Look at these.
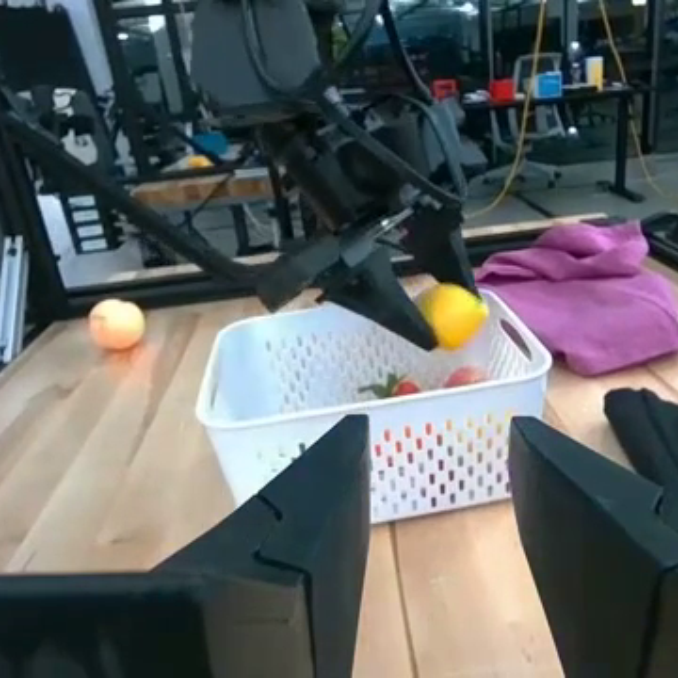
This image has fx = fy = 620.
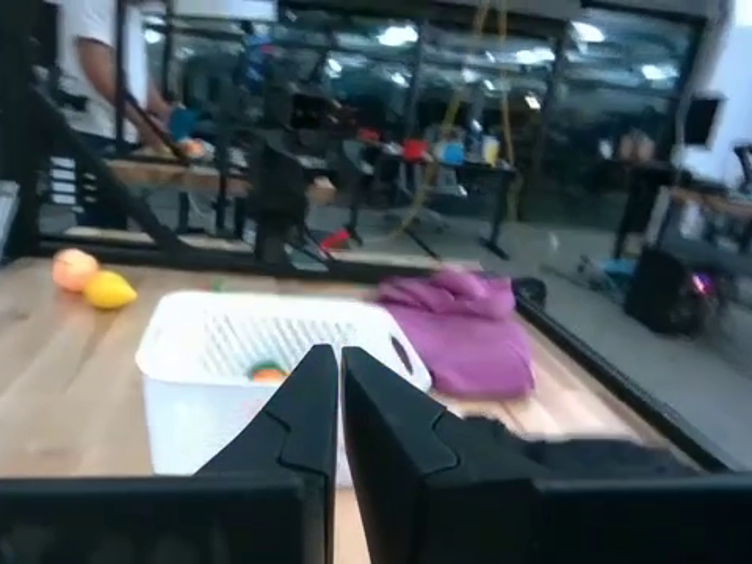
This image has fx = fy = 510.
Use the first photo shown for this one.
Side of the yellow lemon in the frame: right.
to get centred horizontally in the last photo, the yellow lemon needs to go right.
